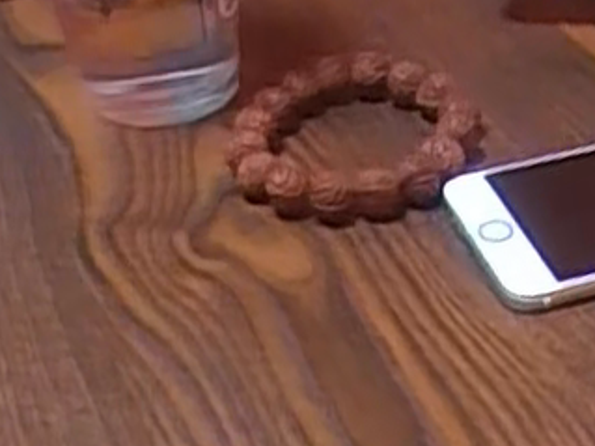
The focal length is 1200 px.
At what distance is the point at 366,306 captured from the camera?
356 millimetres

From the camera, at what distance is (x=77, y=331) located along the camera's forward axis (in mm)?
361

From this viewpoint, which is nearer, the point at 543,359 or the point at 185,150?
the point at 543,359

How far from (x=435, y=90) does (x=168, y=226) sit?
4.24 inches

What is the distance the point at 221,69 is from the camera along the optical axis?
1.527 ft

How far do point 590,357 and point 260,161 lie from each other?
12.9 cm

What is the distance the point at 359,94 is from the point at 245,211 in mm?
74

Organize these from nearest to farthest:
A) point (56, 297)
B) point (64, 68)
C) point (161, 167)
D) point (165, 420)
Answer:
point (165, 420) → point (56, 297) → point (161, 167) → point (64, 68)

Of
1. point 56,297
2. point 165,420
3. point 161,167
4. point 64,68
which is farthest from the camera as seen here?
point 64,68

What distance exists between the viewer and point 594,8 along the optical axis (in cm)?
47.9

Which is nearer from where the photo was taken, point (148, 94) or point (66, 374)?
point (66, 374)

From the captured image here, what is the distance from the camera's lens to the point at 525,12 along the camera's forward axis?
0.487 meters

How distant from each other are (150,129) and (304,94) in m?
0.061

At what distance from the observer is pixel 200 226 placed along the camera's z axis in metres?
0.398

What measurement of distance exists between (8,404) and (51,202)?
3.84 inches

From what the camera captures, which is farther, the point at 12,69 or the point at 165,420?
the point at 12,69

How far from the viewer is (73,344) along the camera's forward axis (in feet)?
1.169

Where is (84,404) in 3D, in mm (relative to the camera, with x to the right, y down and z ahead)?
(-59, 50, 339)

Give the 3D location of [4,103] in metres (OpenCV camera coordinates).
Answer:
(-0.112, -0.046, 0.473)

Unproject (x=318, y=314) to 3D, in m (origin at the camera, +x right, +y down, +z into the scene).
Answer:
(0.006, 0.027, 0.357)

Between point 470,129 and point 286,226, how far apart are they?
73mm

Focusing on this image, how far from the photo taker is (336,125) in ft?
1.459

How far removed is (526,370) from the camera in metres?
0.332
